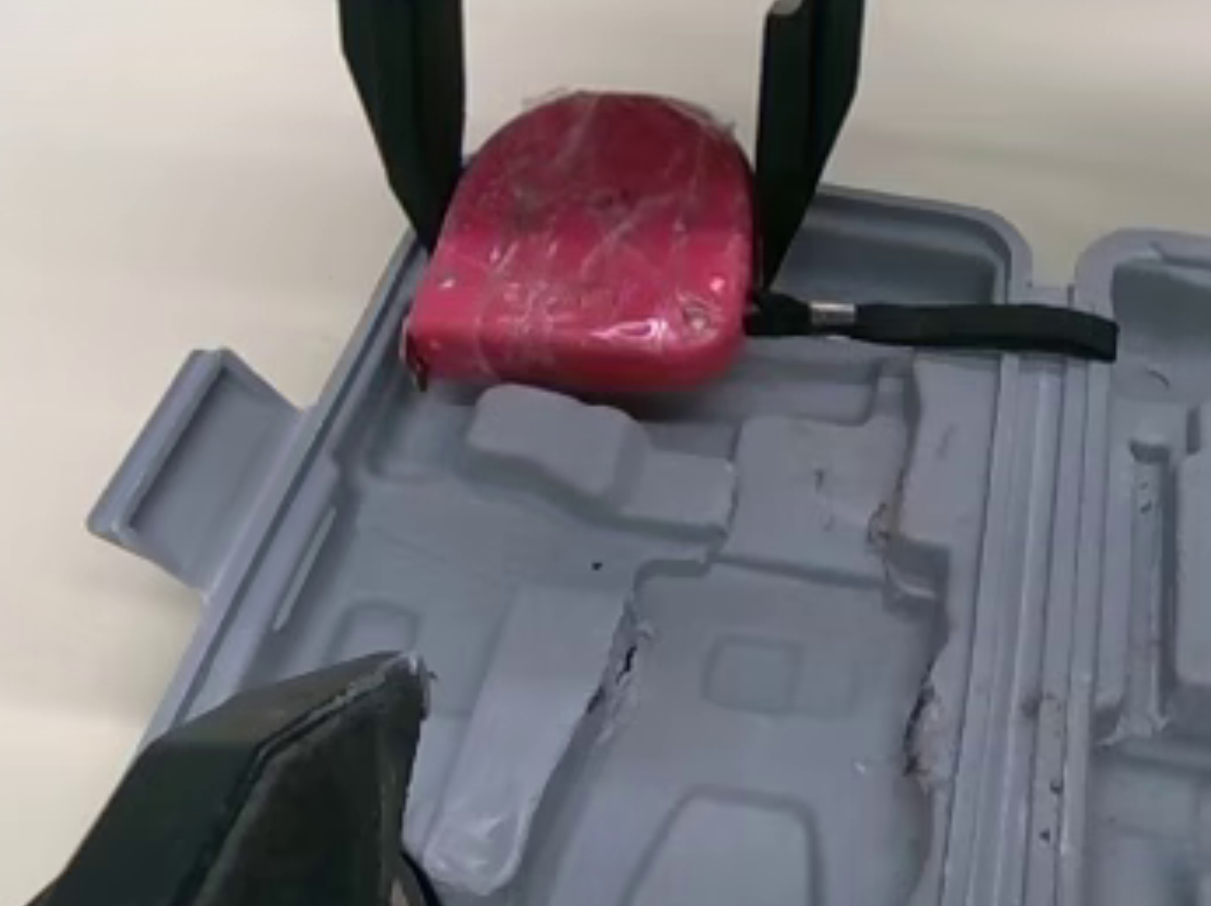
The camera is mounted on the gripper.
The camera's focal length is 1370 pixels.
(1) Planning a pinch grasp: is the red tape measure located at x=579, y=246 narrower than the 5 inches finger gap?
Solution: Yes.
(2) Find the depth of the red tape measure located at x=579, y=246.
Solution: About 9.5 inches.
